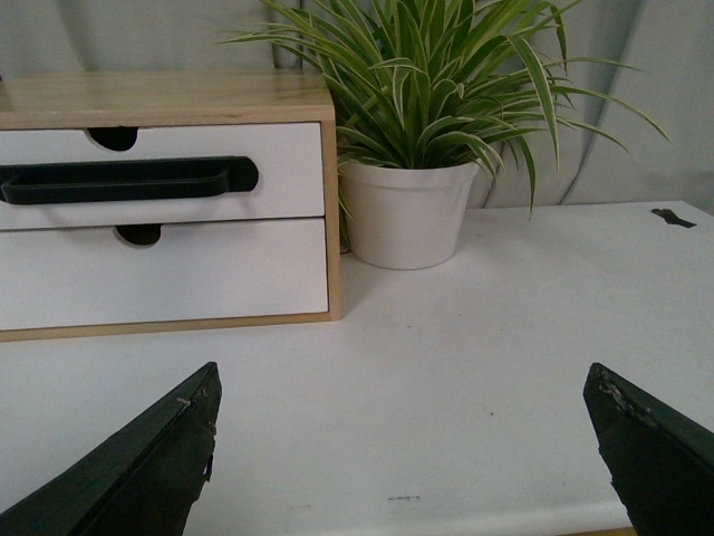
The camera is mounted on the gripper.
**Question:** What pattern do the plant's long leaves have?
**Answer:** Lengthwise stripes, green with paler edges

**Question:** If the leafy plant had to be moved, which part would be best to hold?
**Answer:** Its pot, not the leaves

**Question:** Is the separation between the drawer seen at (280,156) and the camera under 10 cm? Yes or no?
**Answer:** no

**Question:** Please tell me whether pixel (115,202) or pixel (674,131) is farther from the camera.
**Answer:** pixel (674,131)

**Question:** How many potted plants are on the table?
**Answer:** One

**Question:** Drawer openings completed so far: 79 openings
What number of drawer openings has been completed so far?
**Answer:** 79 openings

